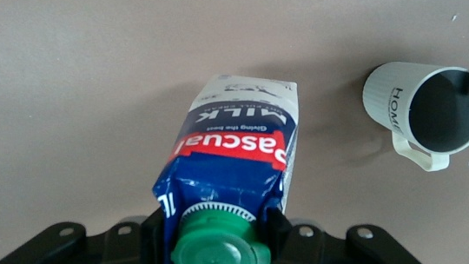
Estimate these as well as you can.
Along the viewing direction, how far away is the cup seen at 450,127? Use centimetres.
around 34.2 centimetres
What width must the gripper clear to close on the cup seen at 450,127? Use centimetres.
around 8.4 centimetres
